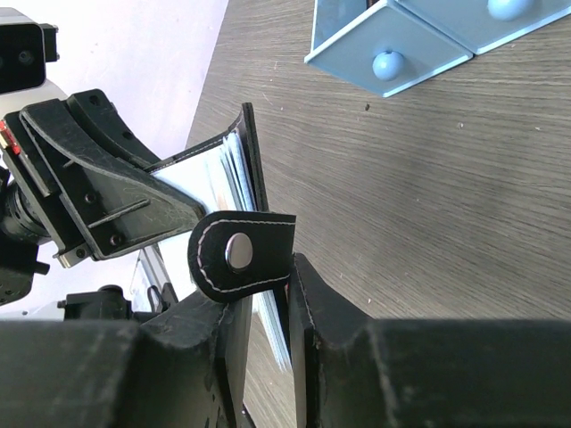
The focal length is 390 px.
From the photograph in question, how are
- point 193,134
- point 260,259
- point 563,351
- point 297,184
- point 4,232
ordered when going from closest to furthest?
point 563,351 → point 260,259 → point 4,232 → point 297,184 → point 193,134

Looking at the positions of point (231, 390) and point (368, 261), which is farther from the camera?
point (368, 261)

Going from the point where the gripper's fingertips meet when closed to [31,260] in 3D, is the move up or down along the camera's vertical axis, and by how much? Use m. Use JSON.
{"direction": "down", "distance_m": 0.022}

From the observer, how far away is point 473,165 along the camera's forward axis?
0.747 ft

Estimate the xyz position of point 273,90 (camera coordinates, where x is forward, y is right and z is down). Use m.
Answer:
(0.446, -0.014, -0.143)

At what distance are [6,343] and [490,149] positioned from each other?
0.789 feet

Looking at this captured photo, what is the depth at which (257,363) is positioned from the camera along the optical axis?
374 millimetres

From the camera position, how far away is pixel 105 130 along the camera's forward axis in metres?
0.233

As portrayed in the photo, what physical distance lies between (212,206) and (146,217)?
46mm

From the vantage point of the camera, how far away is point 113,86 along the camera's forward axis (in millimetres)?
648

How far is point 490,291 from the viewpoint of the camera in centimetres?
20.7

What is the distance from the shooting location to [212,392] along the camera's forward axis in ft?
0.213

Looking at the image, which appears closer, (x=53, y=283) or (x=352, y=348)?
(x=352, y=348)

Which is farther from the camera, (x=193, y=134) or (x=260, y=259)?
(x=193, y=134)

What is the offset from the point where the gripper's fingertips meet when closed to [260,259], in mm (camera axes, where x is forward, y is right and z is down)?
(-46, 0, -5)

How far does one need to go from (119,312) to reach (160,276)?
0.183 meters

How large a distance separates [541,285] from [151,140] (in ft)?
2.164

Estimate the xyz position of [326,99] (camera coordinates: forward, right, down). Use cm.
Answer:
(35.8, 3.8, -10.6)

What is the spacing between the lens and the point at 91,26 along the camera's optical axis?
0.605 metres

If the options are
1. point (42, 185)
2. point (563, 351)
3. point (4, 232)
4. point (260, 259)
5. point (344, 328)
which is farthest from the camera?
point (4, 232)

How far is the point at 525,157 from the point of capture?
0.205 m

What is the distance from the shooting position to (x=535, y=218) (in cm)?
19.5

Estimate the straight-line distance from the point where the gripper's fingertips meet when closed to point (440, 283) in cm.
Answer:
13.1

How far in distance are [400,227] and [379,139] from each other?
73mm

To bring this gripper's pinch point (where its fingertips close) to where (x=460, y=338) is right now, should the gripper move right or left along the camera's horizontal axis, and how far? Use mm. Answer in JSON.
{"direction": "right", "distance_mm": 22}

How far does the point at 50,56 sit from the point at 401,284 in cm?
27.3

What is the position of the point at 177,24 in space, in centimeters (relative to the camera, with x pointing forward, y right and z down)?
(66.2, -18.7, -32.9)
